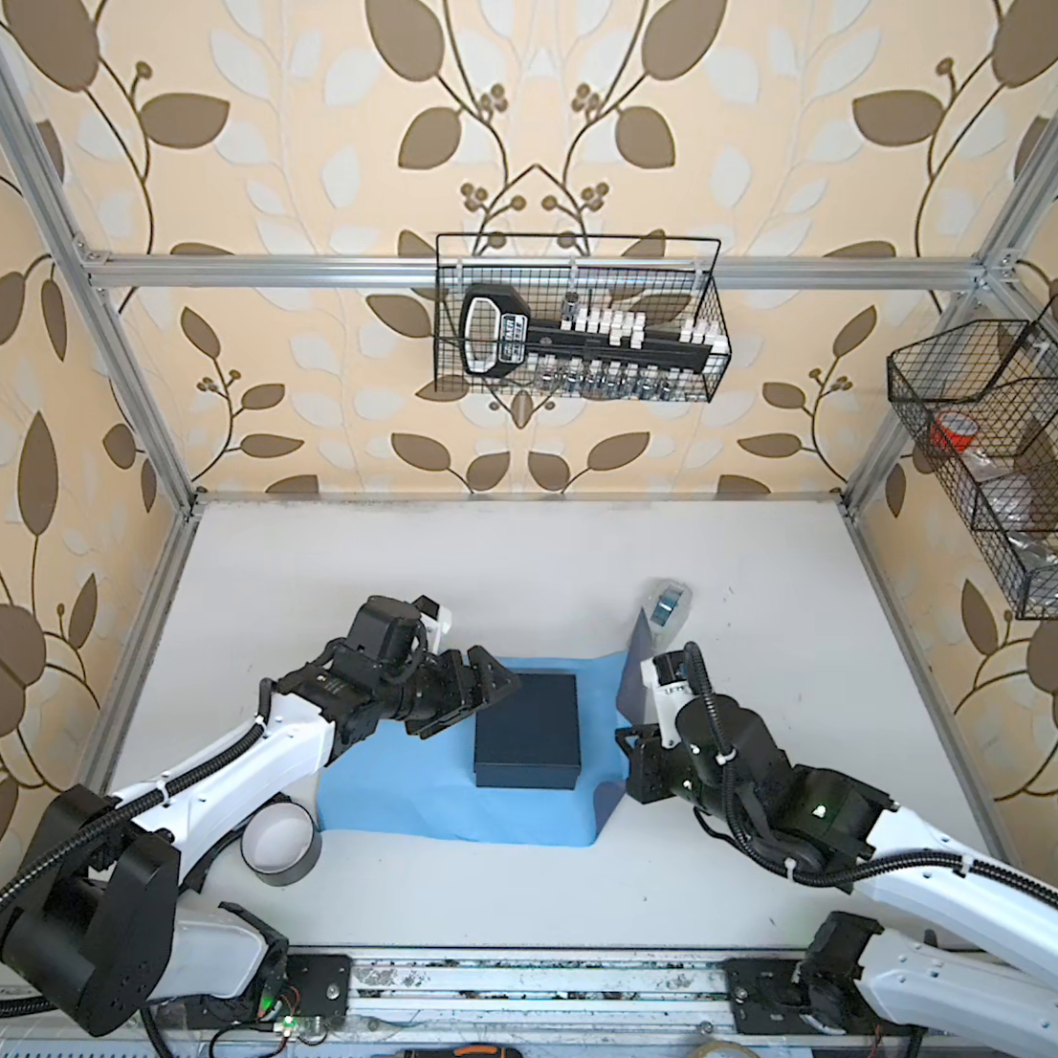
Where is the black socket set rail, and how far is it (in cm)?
(621, 347), 83.0 cm
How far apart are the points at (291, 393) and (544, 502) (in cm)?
46.6
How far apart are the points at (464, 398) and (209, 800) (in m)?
0.772
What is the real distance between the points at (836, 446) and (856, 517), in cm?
16.3
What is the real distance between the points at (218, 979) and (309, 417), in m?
0.804
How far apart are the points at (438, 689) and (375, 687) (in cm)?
9.6
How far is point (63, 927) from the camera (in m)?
0.438
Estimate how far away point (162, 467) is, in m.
1.198
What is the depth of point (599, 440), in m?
1.175
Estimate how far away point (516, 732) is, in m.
0.878
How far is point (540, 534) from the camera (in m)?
1.232
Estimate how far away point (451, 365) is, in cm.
92.3
